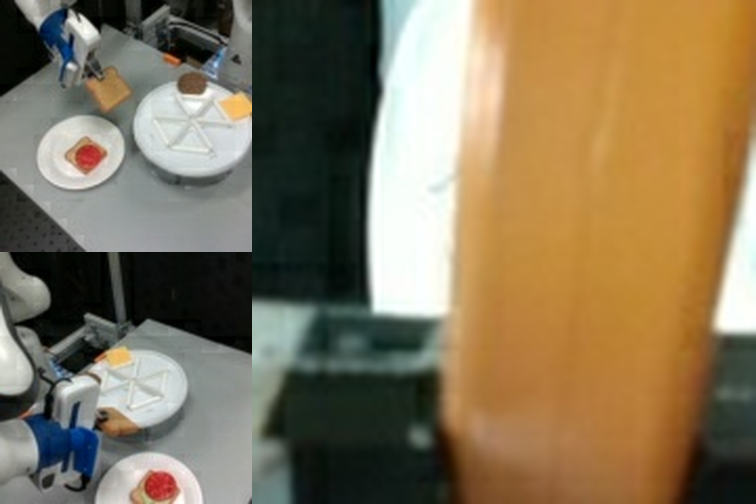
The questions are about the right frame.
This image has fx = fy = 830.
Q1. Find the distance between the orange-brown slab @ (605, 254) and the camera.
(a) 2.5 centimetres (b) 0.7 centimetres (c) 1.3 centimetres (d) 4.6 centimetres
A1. d

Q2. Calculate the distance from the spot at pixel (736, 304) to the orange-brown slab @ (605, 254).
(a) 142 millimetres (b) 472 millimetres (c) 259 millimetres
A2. a

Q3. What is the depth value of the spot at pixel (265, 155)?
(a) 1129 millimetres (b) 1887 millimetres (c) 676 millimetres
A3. c

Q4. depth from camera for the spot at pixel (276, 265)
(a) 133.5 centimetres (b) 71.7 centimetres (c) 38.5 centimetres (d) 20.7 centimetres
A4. b

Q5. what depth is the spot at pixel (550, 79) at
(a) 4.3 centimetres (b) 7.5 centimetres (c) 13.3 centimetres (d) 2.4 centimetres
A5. a

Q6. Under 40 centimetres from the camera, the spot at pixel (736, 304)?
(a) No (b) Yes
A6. b

